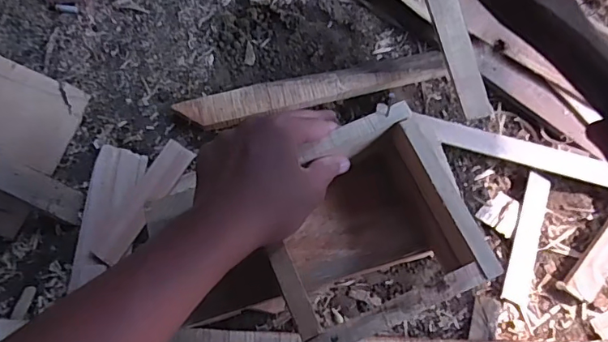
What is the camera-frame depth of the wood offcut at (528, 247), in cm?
55.7
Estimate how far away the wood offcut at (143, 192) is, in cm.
55.5
